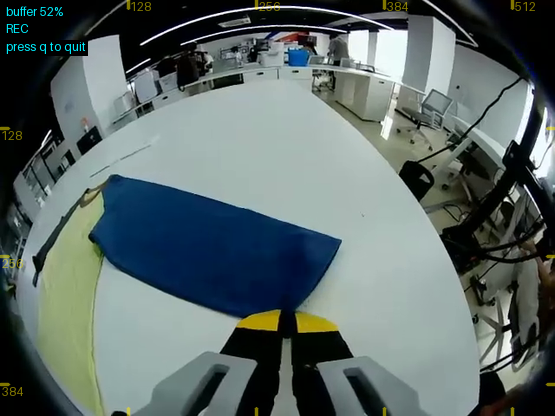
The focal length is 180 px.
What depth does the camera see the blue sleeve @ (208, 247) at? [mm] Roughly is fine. ~164 millimetres
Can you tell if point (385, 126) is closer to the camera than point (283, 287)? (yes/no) no
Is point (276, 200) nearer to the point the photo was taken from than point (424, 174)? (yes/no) yes
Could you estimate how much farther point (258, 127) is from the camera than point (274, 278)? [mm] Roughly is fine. ~173 millimetres
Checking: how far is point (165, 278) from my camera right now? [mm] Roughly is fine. ~144 millimetres
